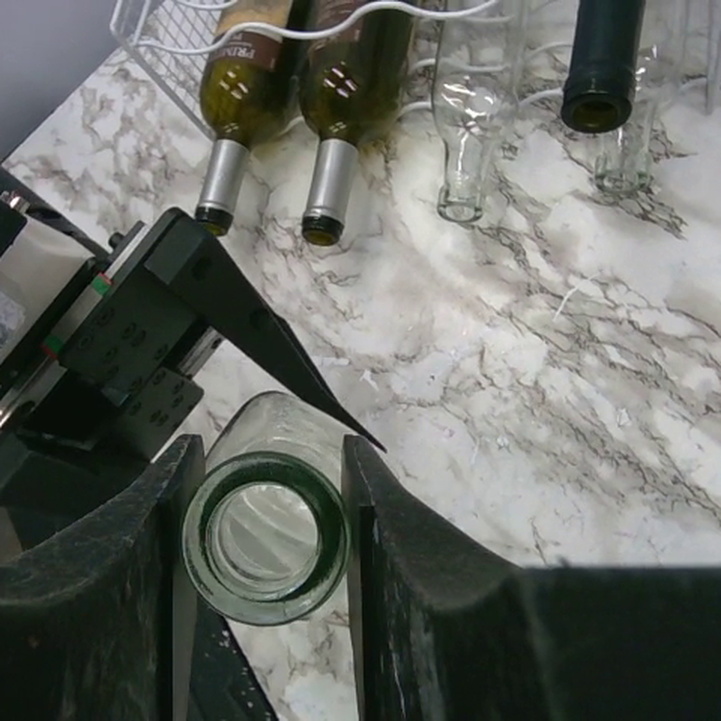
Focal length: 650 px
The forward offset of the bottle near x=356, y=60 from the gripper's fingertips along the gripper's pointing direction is 0.37m.
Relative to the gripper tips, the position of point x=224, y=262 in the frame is higher.
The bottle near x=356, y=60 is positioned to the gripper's right.
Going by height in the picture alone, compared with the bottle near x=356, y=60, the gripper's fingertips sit lower.
